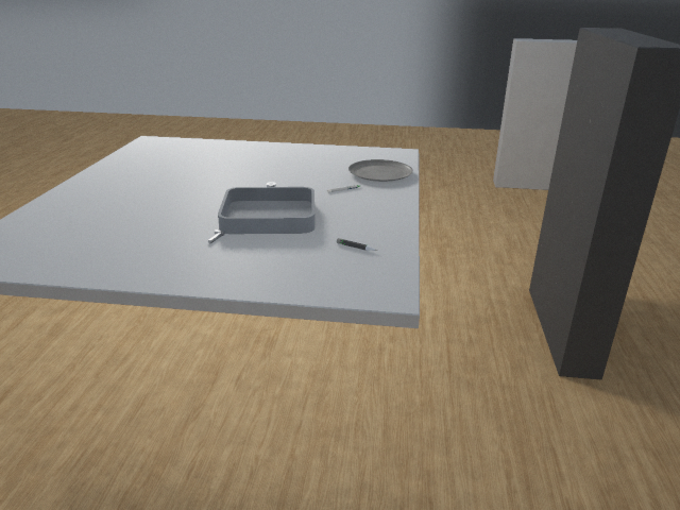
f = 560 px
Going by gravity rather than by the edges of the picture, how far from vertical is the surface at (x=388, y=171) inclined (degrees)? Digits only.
89

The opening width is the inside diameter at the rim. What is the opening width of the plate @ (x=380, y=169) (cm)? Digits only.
18.1

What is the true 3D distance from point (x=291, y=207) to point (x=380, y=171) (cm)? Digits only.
36.9

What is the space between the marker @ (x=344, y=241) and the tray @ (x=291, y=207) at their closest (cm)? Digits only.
8.1

